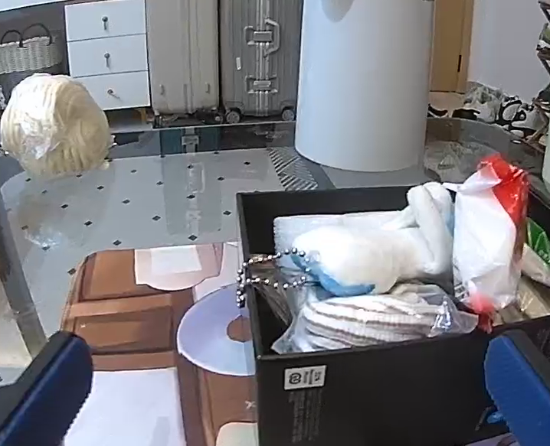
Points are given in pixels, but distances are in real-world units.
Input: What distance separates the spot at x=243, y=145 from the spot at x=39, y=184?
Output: 0.230 metres.
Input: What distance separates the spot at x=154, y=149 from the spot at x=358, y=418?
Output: 0.423 metres.
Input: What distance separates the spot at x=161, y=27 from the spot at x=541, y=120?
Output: 1.692 metres.
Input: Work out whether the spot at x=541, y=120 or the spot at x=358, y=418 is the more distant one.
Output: The spot at x=541, y=120.
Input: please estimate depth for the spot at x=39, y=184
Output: 0.428 metres.
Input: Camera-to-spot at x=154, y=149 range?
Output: 0.516 metres.
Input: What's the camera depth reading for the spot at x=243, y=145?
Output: 0.530 metres.
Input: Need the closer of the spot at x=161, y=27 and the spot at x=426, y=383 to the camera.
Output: The spot at x=426, y=383.
